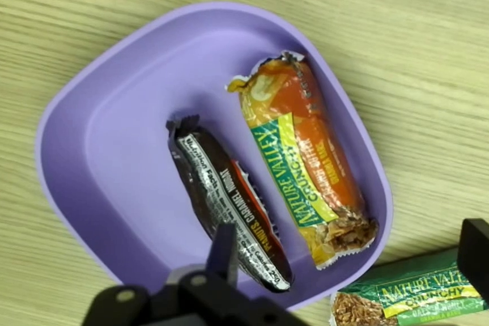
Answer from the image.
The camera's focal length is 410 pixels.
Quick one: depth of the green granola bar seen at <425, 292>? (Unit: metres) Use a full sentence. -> The range from the camera to the green granola bar seen at <425, 292> is 0.258 m.
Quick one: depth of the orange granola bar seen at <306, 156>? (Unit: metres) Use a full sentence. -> The range from the camera to the orange granola bar seen at <306, 156> is 0.216 m.
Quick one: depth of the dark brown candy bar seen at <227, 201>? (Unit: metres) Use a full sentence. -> The range from the camera to the dark brown candy bar seen at <227, 201> is 0.239 m.
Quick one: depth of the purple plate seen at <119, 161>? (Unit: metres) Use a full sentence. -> The range from the camera to the purple plate seen at <119, 161> is 0.264 m.
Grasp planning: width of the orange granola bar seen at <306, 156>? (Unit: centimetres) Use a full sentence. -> The estimated width of the orange granola bar seen at <306, 156> is 4.0 cm.
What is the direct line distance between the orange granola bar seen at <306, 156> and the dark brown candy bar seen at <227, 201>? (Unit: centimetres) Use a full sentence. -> The straight-line distance between the orange granola bar seen at <306, 156> and the dark brown candy bar seen at <227, 201> is 5.5 cm.
